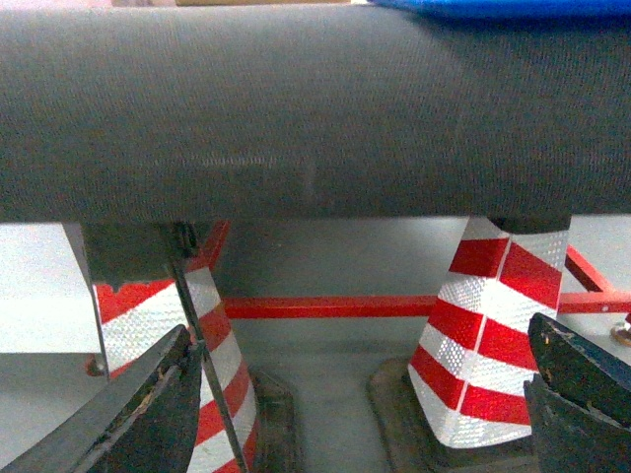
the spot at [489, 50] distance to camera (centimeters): 14
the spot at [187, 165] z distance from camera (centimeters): 15
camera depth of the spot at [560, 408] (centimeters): 9
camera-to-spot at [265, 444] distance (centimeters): 73
